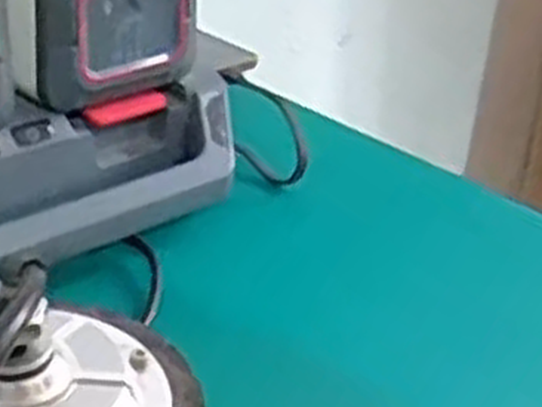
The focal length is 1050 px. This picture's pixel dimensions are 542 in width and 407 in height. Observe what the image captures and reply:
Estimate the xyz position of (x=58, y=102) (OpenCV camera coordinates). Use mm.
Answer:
(-121, -57, 591)

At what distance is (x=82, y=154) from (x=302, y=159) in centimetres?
16.8

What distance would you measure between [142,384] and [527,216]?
1.327 feet

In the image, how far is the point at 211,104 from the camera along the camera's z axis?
0.662 metres

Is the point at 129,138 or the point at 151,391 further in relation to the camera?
the point at 129,138

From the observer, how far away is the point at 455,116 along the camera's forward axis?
1.275m

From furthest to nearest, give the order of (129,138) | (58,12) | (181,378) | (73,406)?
(129,138), (58,12), (181,378), (73,406)

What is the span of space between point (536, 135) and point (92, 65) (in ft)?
3.723

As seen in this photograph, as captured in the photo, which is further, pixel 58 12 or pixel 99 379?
pixel 58 12

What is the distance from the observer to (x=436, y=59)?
1.222 meters

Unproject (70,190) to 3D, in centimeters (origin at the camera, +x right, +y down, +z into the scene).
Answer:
(-11.5, -0.8, 59.5)

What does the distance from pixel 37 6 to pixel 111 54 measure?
0.049 metres

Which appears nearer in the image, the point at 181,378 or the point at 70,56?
the point at 181,378

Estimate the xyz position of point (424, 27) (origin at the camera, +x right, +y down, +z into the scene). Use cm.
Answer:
(16.9, -19.6, 120.0)

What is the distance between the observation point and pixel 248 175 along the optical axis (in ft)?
2.336

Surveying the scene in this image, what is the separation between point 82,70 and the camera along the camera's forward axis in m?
0.586

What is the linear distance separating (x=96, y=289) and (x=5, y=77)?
12.5 cm

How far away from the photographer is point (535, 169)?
5.443 feet

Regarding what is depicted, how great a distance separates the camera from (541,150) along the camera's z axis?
162.9 cm

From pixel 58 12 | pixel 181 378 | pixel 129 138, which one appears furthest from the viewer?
pixel 129 138

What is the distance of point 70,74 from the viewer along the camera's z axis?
23.03 inches

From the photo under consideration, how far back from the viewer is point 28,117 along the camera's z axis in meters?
0.589

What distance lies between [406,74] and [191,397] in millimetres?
916
